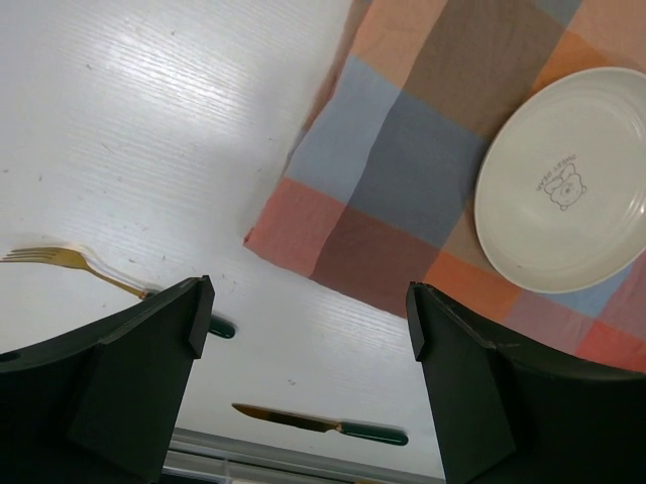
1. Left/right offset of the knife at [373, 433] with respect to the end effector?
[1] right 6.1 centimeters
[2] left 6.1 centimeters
[1] right 6.1 centimeters
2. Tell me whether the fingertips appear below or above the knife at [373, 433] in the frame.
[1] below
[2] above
[2] above
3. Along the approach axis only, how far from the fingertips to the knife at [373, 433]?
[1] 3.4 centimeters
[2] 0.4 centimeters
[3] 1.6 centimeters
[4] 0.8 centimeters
[1] 3.4 centimeters
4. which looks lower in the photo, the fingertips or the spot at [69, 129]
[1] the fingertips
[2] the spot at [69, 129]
[1] the fingertips
